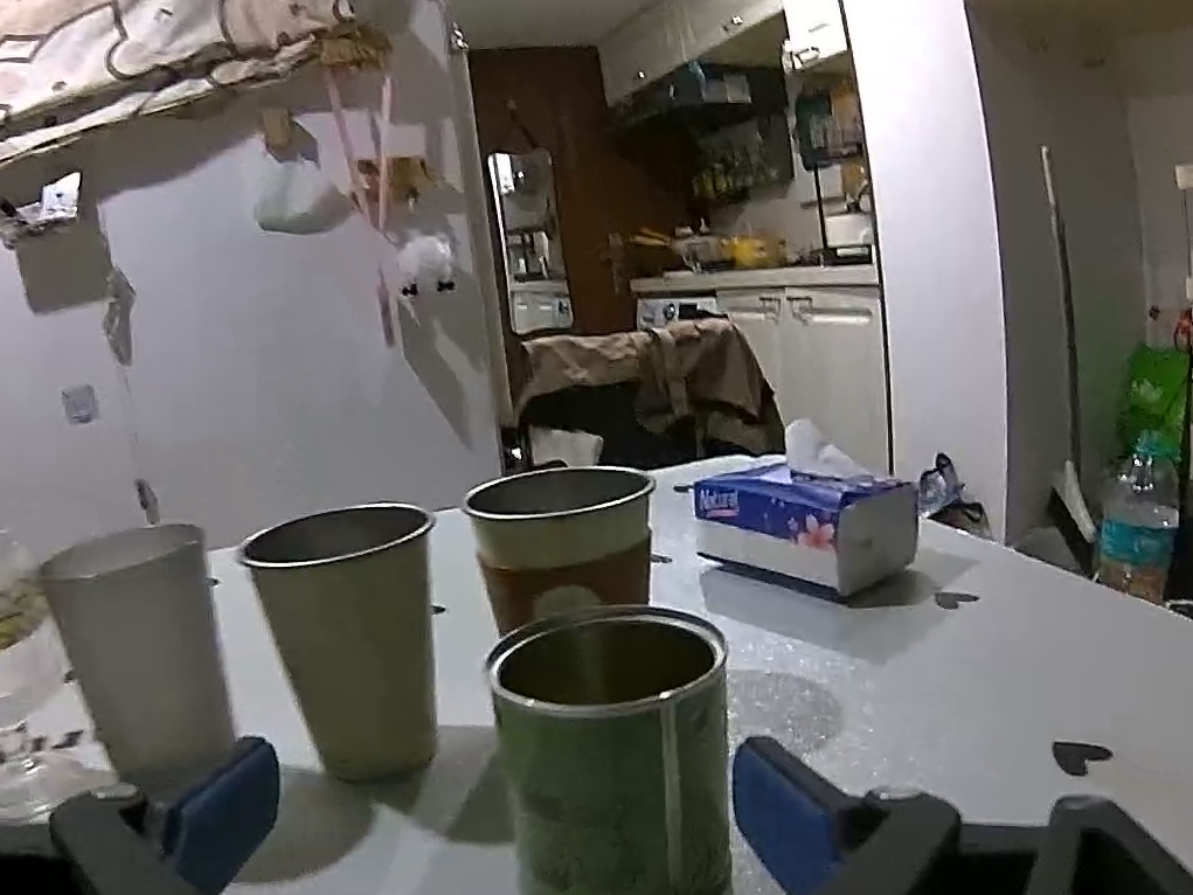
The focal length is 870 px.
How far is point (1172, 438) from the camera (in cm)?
134.2
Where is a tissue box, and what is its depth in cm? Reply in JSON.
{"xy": [805, 525], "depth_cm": 46.7}
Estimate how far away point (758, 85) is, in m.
2.741
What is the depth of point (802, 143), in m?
2.751
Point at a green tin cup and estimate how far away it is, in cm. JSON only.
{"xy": [618, 764], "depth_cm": 23.0}
